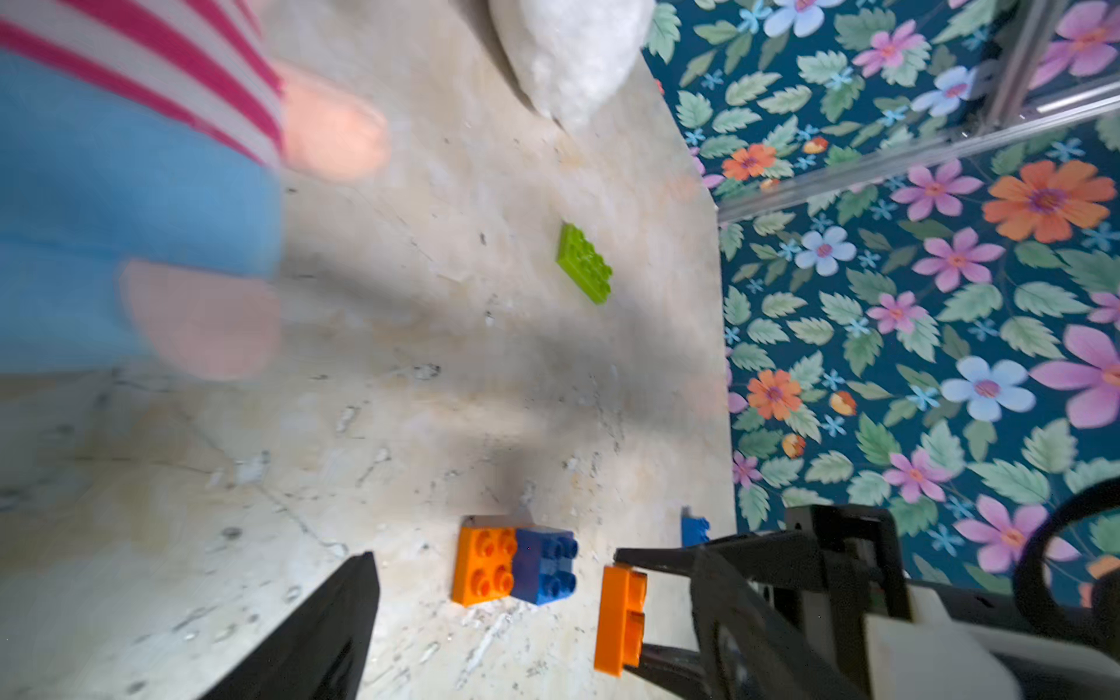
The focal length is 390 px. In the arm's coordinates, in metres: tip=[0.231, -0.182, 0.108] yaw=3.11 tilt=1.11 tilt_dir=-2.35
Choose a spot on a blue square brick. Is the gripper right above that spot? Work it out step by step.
Blue square brick: at (546, 566)
Spot straight below the gripper: (339, 532)
Gap right in the picture ≈ 0.098 m
Gap up in the picture ≈ -0.026 m
Picture right, in the arm's axes = (cos(yaw), sin(yaw)) = (cos(3.11), sin(3.11)) = (-1.000, 0.032)
Picture up, in the arm's axes = (-sin(yaw), cos(yaw)) = (-0.032, -1.000)
Move = gap right × picture right + gap up × picture up = 0.098 × (-1.000, 0.032) + (-0.026) × (-0.032, -1.000) = (-0.097, 0.029) m
New position = tip + move = (0.231, -0.182) + (-0.097, 0.029) = (0.134, -0.153) m
Distance to move = √((-0.097)² + 0.029²) = 0.101 m
Lined up (within 0.02 m)? 0.101 ≥ 0.02, so no
